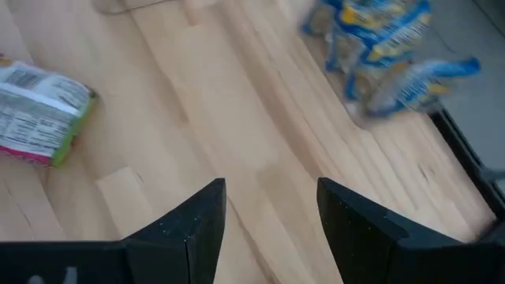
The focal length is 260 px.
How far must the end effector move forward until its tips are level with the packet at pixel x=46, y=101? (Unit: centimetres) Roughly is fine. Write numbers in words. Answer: Eighteen centimetres.
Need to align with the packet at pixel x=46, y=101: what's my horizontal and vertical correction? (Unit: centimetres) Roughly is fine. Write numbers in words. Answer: Twenty-four centimetres to the left and zero centimetres up.
